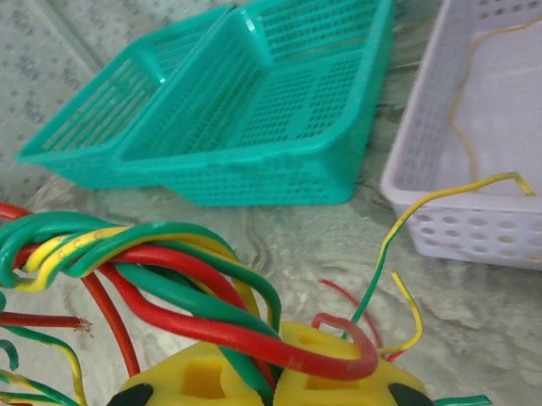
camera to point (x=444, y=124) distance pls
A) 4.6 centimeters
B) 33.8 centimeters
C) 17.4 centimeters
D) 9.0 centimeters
B) 33.8 centimeters
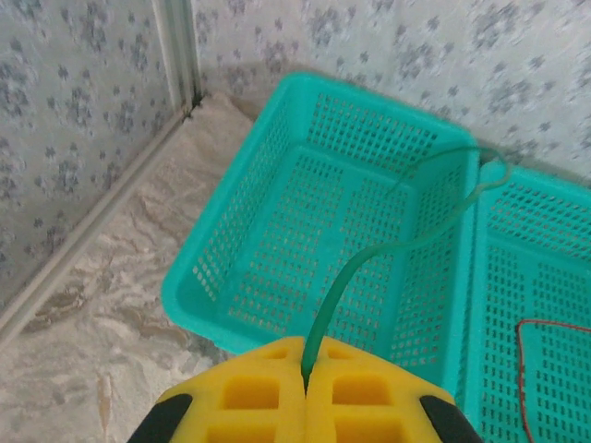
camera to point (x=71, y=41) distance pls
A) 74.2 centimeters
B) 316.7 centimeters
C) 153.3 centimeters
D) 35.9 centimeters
D) 35.9 centimeters
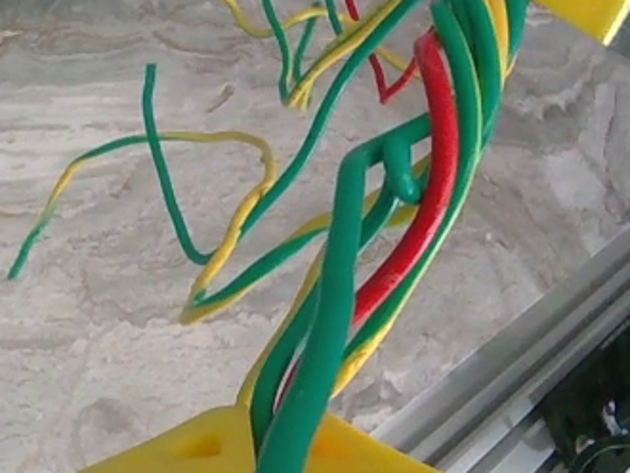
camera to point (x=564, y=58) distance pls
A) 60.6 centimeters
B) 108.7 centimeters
A) 60.6 centimeters
